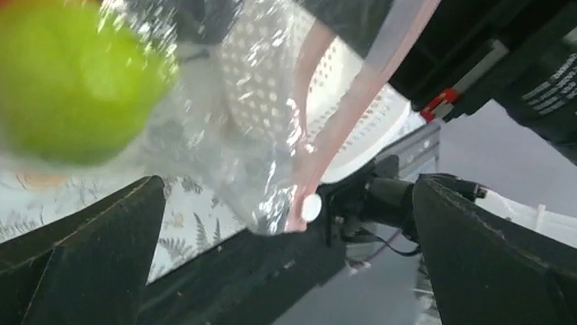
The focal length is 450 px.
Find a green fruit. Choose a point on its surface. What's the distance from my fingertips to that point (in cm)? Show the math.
Where the fingertips would meet: pixel (286, 187), depth ≈ 14.9 cm
Green fruit: pixel (66, 86), depth ≈ 15.0 cm
Ahead = object depth − fingertip depth = 15.0 − 14.9 = 0.1 cm
Right of the fingertips ≈ -7.5 cm
Down from the fingertips ≈ -3.4 cm
Distance = √(ahead² + right² + down²) = √(0.1² + (-7.5)² + (-3.4)²) = 8.2 cm
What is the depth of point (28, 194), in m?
0.25
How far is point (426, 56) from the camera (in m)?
0.21
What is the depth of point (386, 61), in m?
0.20
